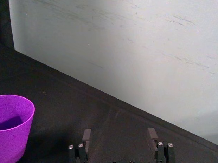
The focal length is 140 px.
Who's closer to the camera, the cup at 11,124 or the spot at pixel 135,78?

cup at 11,124

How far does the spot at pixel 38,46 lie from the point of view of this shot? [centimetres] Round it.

82

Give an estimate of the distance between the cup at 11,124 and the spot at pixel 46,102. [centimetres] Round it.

11

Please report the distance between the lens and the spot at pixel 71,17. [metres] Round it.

0.69

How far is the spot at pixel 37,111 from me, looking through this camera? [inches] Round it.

12

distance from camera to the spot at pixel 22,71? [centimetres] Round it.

40

